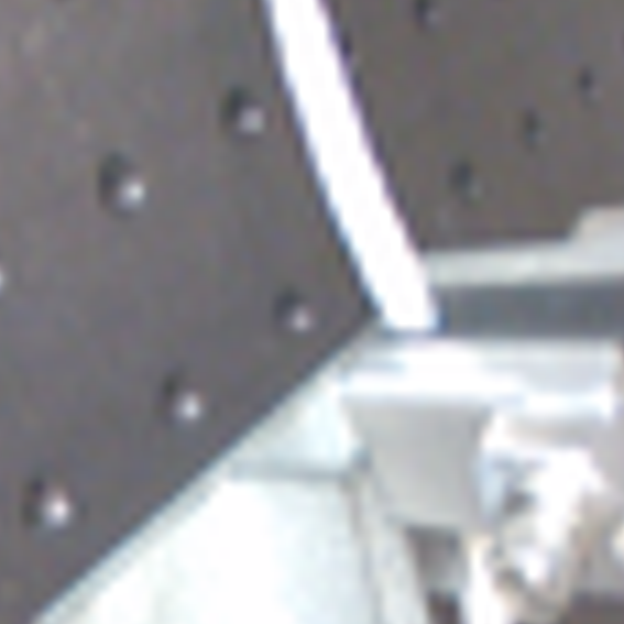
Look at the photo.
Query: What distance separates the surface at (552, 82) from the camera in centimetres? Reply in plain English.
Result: Close to 23.6 cm.
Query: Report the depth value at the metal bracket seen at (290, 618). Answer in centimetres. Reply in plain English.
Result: I'd estimate 16.5 cm.
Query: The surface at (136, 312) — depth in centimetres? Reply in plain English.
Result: 15.9 cm, roughly.
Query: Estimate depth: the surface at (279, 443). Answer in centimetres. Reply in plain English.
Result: Approximately 17.4 cm.
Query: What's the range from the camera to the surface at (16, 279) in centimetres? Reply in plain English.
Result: About 14.6 cm from the camera.
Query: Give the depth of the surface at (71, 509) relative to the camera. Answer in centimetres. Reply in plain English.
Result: It's roughly 15.0 cm from the lens.
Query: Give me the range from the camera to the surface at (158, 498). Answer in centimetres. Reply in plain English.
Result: Roughly 16.0 cm.
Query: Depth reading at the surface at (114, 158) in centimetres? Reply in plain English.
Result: Somewhere near 15.9 cm.
